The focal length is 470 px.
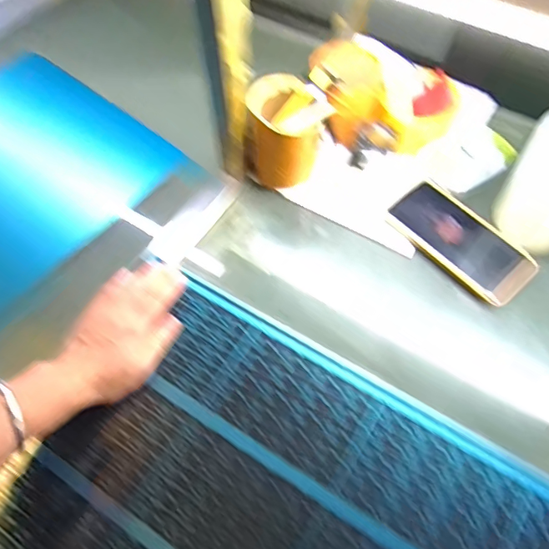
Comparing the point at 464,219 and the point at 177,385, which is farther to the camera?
the point at 464,219

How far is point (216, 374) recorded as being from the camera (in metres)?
0.460

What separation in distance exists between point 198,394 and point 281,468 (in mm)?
104

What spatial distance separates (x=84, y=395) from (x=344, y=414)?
0.235 metres

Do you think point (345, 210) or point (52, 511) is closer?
point (52, 511)

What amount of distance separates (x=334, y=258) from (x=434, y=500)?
275 mm

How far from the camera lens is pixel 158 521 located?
40.1 cm

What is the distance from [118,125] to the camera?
1.027 meters

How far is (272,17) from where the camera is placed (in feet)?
2.502

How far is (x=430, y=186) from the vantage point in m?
0.553

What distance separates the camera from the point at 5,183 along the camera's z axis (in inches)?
37.58

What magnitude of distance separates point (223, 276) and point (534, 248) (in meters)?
0.344

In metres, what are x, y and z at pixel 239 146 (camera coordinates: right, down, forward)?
(-0.039, -0.144, 0.523)

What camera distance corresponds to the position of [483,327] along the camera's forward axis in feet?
1.621

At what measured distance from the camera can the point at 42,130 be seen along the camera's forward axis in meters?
0.921

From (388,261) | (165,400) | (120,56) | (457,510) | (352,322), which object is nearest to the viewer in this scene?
(457,510)

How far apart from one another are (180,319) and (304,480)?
0.646 ft

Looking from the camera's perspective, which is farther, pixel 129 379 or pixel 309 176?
pixel 309 176

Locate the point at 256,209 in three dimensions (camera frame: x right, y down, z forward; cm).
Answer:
(-2.2, -8.0, 57.5)

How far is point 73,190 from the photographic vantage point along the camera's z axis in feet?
3.548

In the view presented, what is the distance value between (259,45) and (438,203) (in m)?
0.361

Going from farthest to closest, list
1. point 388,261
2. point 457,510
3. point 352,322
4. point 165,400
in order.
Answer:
point 388,261 > point 352,322 > point 165,400 > point 457,510

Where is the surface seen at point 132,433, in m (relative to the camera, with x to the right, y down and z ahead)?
(-0.132, 0.148, 0.433)
